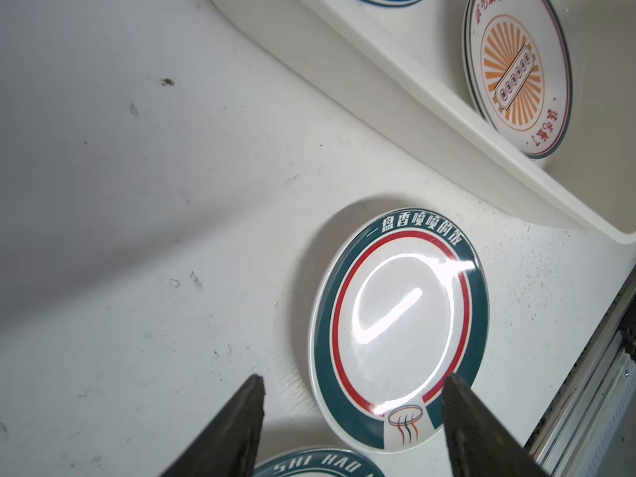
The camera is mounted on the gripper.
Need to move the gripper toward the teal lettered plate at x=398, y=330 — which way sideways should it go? Right
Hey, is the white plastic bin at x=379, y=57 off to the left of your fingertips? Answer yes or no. No
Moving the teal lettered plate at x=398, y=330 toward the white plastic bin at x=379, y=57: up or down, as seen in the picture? Up
